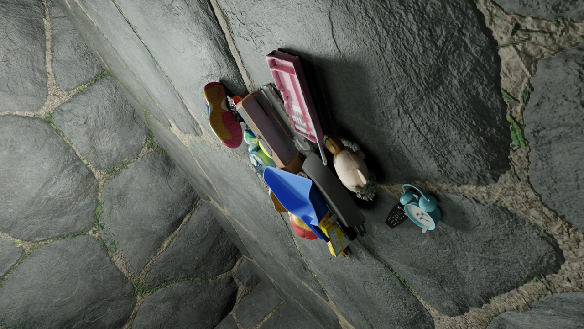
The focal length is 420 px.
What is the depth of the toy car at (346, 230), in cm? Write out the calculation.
Opposite edges: (338, 218), (354, 239)
Actual size across the view ≈ 7.9 cm
Size in the image = √((354 − 338)² + (239 − 218)²) = 26 px
Depth = focal length × actual size / size in the image = 420 × 7.9 / 26 = 127.6 cm
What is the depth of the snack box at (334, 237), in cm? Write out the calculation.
Opposite edges: (325, 220), (347, 256)
Actual size across the view ≈ 13.2 cm
Size in the image = √((347 − 325)² + (256 − 220)²) = 42 px
Depth = focal length × actual size / size in the image = 420 × 13.2 / 42 = 132.0 cm
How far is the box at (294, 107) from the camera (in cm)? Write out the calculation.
Opposite edges: (282, 51), (324, 165)
Actual size across the view ≈ 26.9 cm
Size in the image = √((324 − 282)² + (165 − 51)²) = 121 px
Depth = focal length × actual size / size in the image = 420 × 26.9 / 121 = 93.4 cm
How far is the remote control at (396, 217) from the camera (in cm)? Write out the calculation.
Opposite edges: (403, 206), (385, 223)
Actual size across the view ≈ 6.1 cm
Size in the image = √((403 − 385)² + (223 − 206)²) = 25 px
Depth = focal length × actual size / size in the image = 420 × 6.1 / 25 = 102.5 cm
